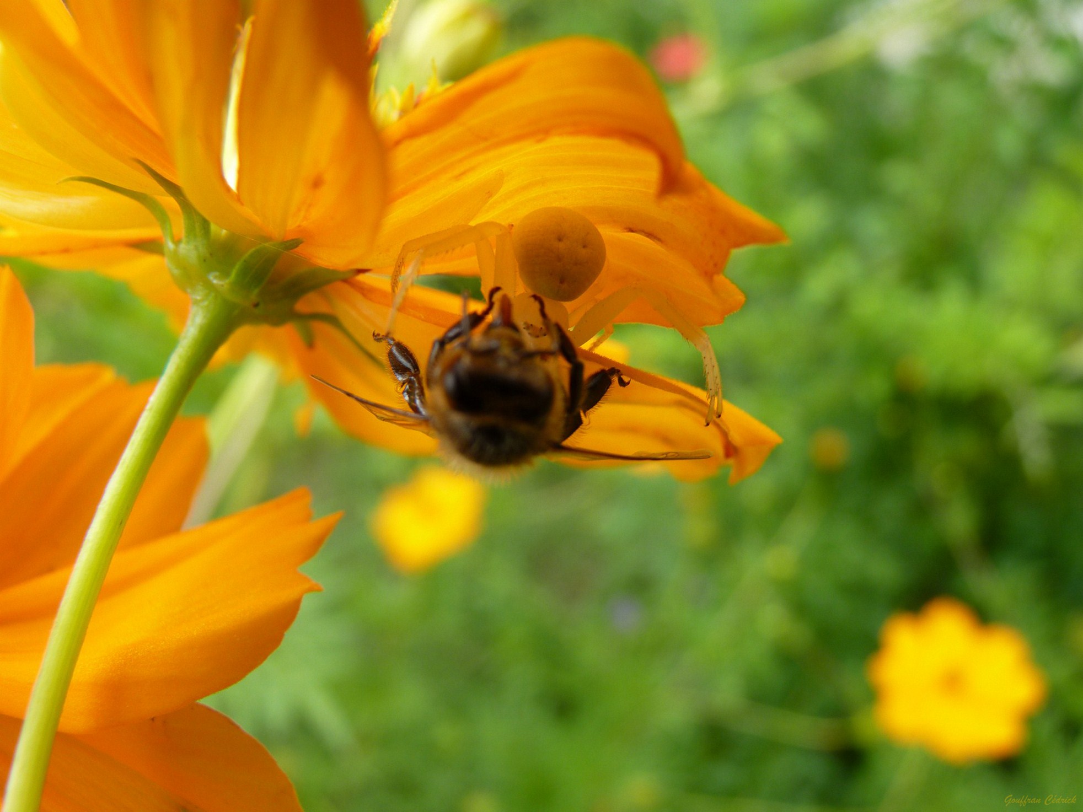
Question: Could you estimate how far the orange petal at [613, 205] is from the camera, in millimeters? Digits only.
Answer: 76

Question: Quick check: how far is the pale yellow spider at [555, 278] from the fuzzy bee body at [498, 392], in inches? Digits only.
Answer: 0.5

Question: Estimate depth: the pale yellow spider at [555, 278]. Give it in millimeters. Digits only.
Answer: 74

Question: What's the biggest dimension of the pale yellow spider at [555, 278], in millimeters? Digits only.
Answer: 16

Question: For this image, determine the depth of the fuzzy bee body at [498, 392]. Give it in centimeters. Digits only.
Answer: 8.5

